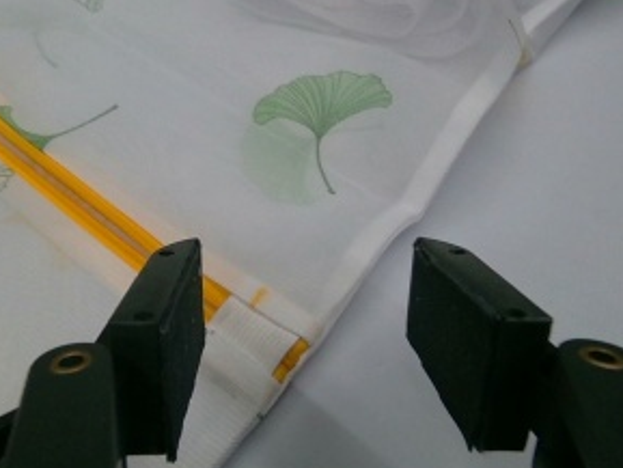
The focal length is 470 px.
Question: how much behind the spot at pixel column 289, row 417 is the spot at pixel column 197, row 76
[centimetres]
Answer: Relative to the spot at pixel column 289, row 417, the spot at pixel column 197, row 76 is further back by 8.8 cm.

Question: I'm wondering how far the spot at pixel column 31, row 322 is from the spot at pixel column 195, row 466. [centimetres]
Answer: The distance separating the spot at pixel column 195, row 466 and the spot at pixel column 31, row 322 is roughly 7.1 cm.

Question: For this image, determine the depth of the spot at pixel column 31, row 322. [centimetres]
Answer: Looking through the camera, the spot at pixel column 31, row 322 is about 14.3 cm away.

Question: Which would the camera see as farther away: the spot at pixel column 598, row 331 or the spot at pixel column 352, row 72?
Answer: When the spot at pixel column 598, row 331 and the spot at pixel column 352, row 72 are compared by camera distance, the farther is the spot at pixel column 352, row 72.

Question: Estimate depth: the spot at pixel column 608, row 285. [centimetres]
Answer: Seen from the camera, the spot at pixel column 608, row 285 lies at a depth of 19.1 cm.

